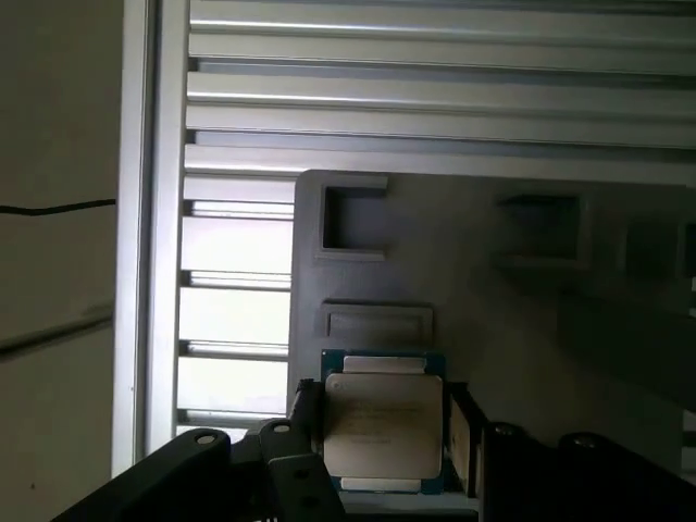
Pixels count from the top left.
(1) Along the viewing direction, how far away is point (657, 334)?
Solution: 0.153m.
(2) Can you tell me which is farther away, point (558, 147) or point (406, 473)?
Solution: Point (558, 147).
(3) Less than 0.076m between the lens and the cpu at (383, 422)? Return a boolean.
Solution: False
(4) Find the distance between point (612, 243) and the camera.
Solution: 0.231m.
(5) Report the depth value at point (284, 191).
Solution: 0.239m.
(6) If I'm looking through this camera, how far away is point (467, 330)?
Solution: 0.233m.
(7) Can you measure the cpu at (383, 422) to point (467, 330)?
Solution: 0.097m.
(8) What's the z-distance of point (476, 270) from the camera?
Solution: 0.232m.
